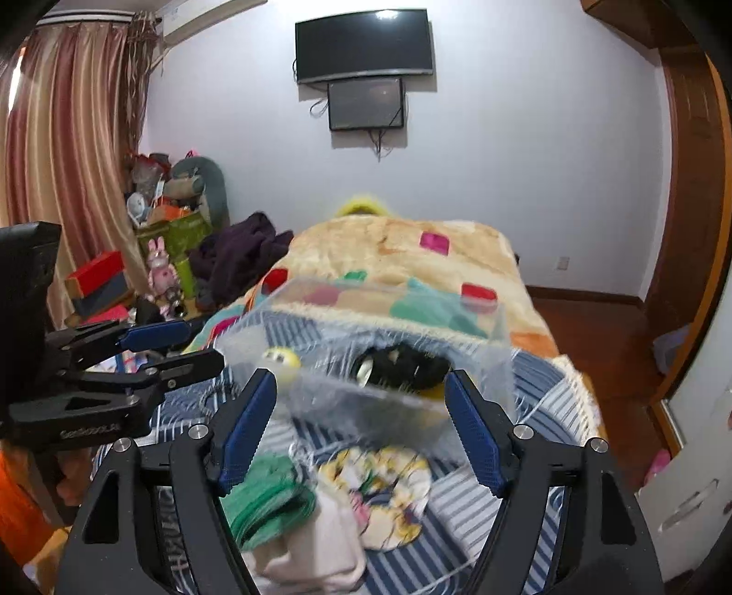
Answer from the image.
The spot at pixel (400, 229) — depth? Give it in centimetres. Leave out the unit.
82.8
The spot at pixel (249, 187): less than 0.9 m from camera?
no
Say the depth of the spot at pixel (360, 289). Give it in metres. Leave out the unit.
0.350
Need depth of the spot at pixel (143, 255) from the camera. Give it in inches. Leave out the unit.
55.4
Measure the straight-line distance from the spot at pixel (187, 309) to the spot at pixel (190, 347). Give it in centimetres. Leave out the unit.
41.0
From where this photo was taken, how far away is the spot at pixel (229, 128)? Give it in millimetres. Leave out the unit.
1417
